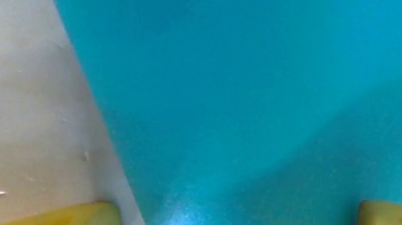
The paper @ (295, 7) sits 2 in from the gripper's fingertips.
